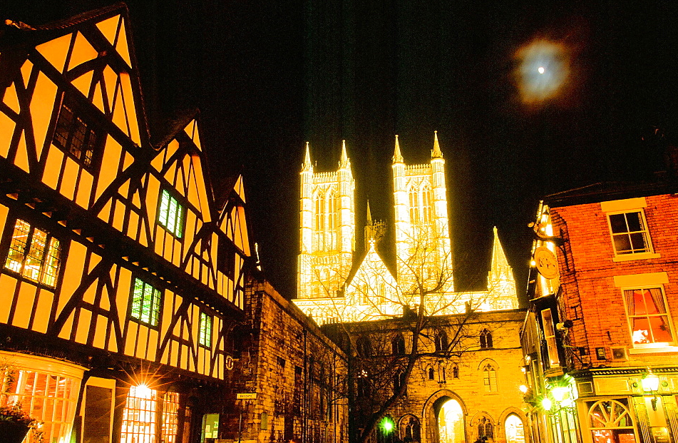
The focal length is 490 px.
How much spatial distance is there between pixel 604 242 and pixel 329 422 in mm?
18531

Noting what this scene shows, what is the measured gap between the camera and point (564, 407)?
15.8 metres

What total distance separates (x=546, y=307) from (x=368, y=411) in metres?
12.1

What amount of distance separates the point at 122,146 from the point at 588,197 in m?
13.4

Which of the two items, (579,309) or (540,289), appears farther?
(540,289)

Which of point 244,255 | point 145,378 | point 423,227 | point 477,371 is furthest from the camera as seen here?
point 423,227

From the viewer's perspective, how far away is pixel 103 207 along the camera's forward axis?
35.1 ft

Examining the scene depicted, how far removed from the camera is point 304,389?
22136mm

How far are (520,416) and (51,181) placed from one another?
3561 cm

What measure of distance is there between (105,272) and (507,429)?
3631 centimetres

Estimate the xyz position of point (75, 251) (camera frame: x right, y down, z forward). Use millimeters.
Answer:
(-5376, 613, 10086)

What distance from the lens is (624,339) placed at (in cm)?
1371

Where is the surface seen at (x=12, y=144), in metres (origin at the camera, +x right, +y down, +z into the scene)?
(-5.60, -1.32, 8.48)

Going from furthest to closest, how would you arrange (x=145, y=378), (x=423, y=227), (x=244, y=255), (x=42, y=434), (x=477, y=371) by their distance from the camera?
(x=423, y=227), (x=477, y=371), (x=244, y=255), (x=145, y=378), (x=42, y=434)

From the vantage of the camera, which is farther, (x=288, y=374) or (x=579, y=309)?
(x=288, y=374)

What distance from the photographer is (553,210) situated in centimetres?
1557

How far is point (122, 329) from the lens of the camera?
36.7ft

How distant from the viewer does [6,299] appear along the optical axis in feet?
26.9

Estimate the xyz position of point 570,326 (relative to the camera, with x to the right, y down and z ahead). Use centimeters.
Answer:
(670, 303, 1419)

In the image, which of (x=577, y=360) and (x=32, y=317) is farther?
(x=577, y=360)

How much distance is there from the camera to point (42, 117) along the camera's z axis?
9.29 m

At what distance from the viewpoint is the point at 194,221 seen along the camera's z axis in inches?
601

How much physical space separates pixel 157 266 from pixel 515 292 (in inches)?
2419
